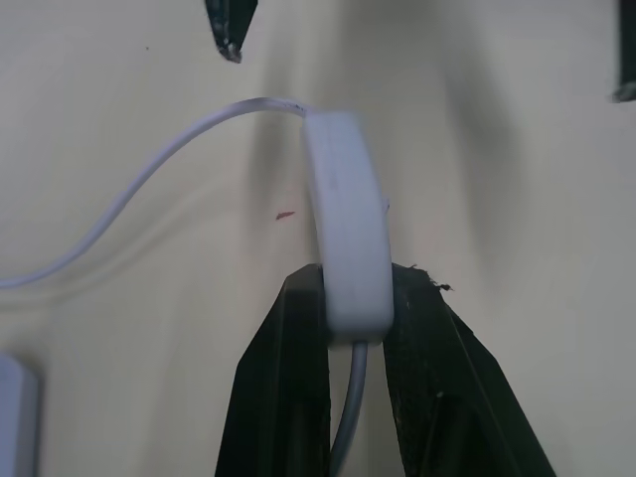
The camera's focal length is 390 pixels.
1. So is the surface at (468,215) further from the camera than 300 mm, would you say?
A: No B: Yes
A
2. The surface at (307,331) is it farther from camera than the surface at (440,59)?
A: Yes B: No
B
3. Give me the direct distance from the surface at (66,256) to the surface at (468,215).
A: 162 mm B: 316 mm
A
